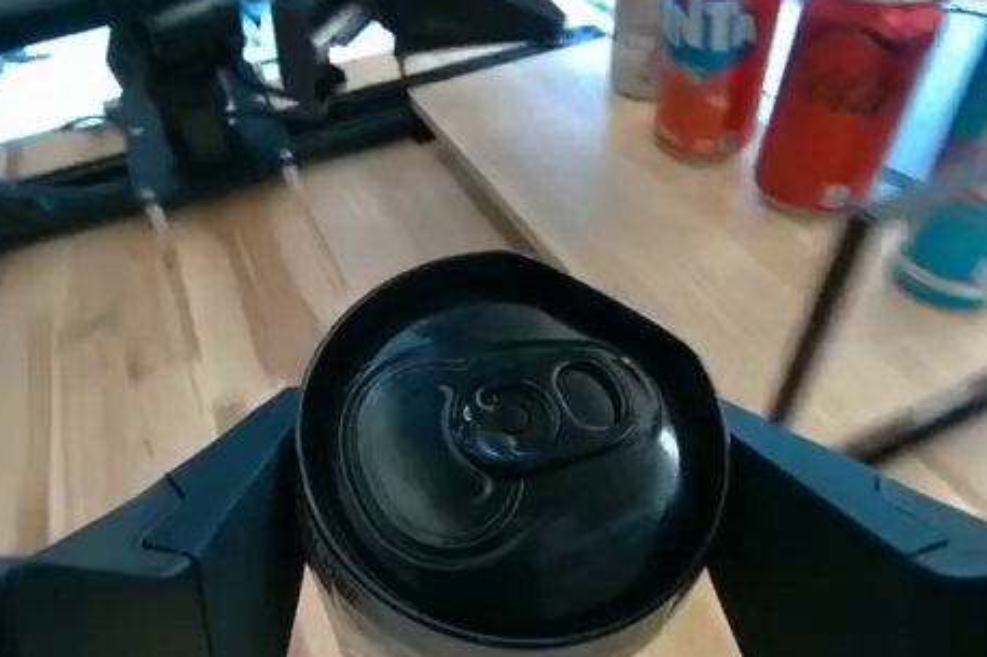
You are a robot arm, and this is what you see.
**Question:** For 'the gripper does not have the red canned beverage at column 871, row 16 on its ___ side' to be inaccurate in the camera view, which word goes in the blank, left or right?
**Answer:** Right

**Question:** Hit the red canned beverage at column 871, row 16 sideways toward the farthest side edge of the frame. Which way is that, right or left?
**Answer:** Left

